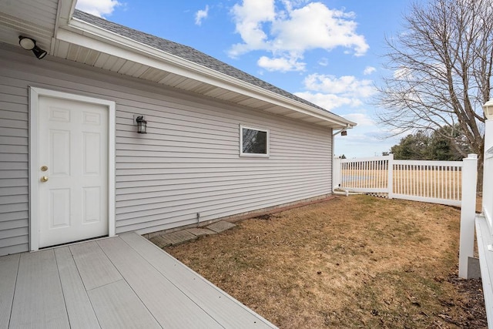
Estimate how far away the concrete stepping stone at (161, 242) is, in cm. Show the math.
Edge pixels: (149, 239), (170, 243)
Physical span ≈ 36.8 cm
Span in the image = √((170 - 149)² + (243 - 239)²) = 21 px
Focal length ≈ 220 px
Distance = focal length × physical span / span in the image = 220 × 36.8 / 21 = 385.5 cm
